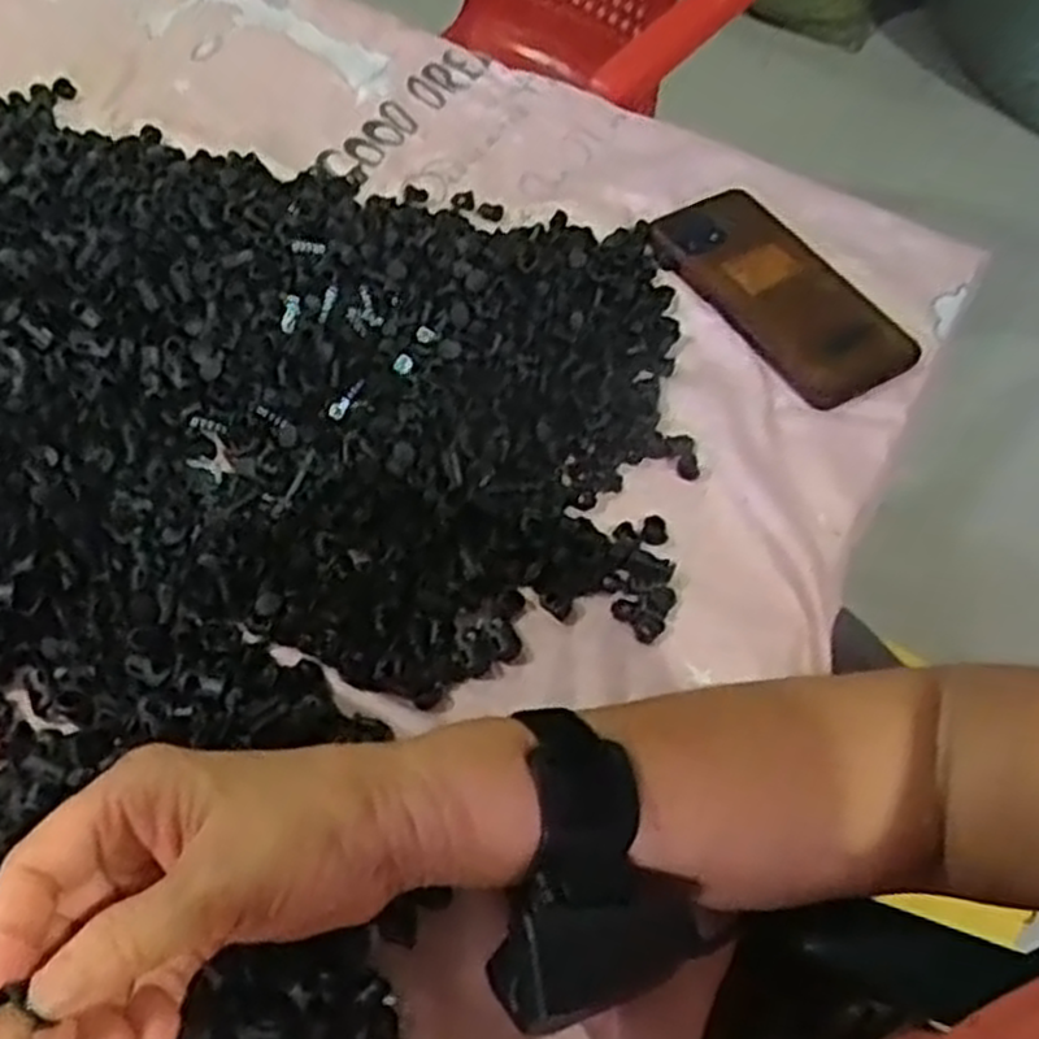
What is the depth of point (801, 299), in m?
0.587
